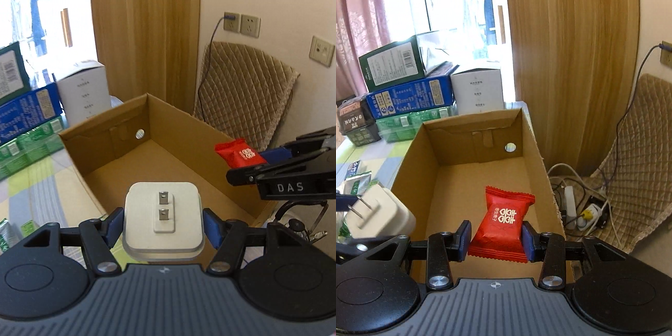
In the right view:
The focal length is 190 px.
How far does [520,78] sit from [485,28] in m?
1.51

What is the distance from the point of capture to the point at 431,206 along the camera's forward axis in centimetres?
37.4

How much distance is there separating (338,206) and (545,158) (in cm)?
84.3

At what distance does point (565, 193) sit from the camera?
0.73 metres

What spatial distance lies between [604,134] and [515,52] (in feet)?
1.76

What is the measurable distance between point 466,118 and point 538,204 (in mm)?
216

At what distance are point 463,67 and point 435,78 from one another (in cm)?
9.3

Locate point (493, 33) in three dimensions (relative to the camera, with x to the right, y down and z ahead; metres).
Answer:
(-0.089, -1.346, 1.592)

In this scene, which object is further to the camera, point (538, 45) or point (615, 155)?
point (615, 155)

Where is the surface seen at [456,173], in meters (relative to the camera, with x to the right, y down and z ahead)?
(-0.110, 0.013, 0.438)

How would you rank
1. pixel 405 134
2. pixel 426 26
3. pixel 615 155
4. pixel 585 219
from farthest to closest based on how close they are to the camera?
pixel 426 26, pixel 615 155, pixel 585 219, pixel 405 134

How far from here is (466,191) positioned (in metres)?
0.40

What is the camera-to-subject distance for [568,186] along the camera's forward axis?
754 millimetres

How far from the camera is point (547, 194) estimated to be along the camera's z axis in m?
0.23

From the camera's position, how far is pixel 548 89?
669 millimetres

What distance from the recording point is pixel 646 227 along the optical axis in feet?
1.58

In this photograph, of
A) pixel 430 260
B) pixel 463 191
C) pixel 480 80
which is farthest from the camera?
pixel 480 80

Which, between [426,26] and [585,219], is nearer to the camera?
[585,219]

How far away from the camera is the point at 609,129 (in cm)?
78.6

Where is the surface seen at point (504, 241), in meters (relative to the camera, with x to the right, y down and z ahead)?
(0.001, 0.049, 0.123)

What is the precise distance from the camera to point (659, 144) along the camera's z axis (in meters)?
0.46

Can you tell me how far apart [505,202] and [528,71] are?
0.61m
